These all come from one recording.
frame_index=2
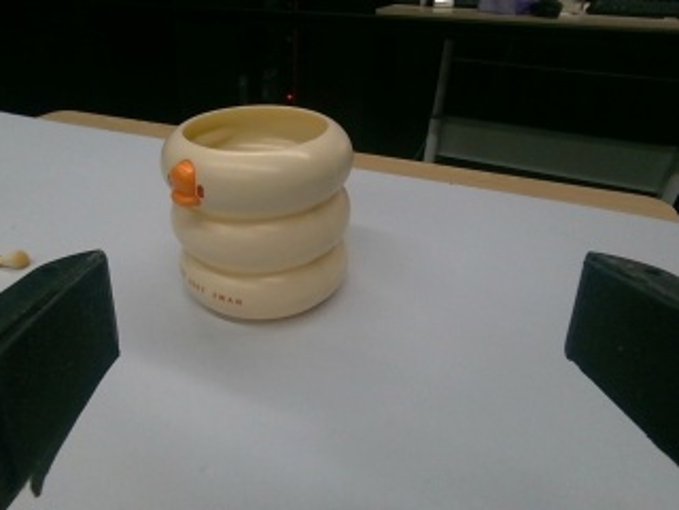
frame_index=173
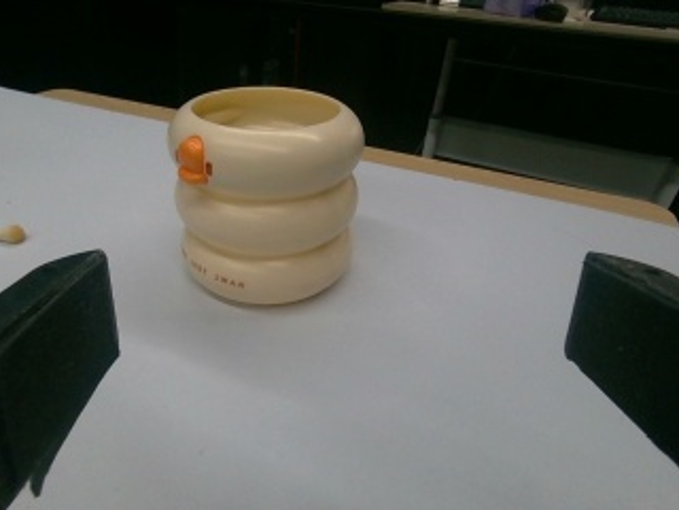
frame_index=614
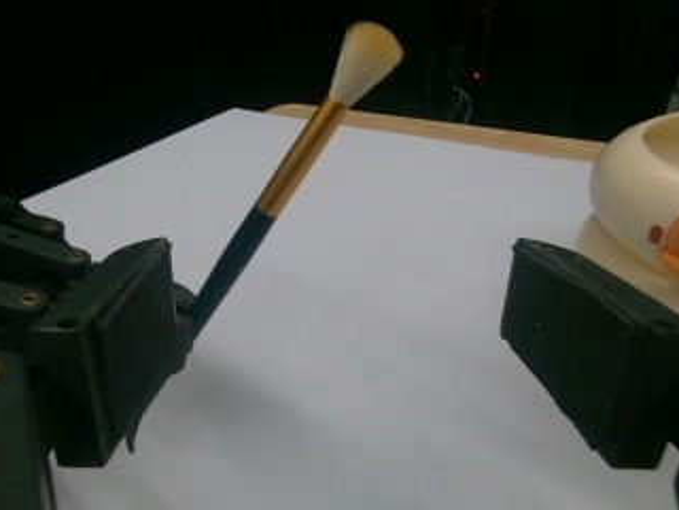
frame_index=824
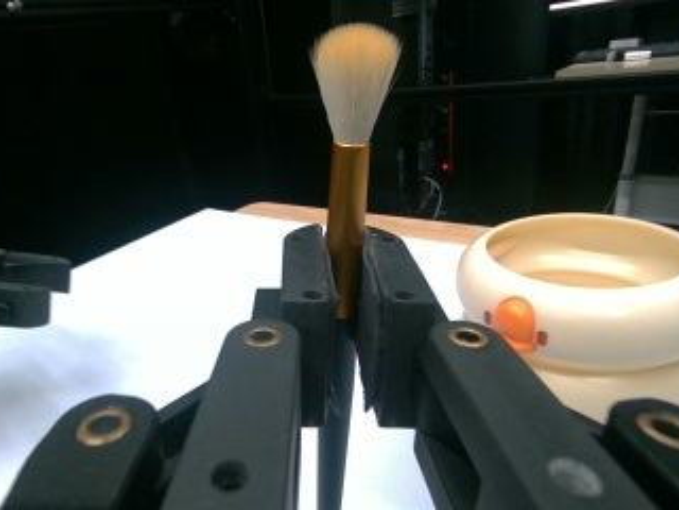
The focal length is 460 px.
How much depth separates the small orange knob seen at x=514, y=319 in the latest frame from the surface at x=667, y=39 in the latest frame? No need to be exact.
121 cm
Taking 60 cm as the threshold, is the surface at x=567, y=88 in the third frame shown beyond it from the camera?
Yep
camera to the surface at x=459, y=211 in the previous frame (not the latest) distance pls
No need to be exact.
34 cm
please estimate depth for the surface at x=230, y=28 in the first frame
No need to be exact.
149 cm
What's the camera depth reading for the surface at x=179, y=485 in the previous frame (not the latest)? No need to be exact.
18 cm
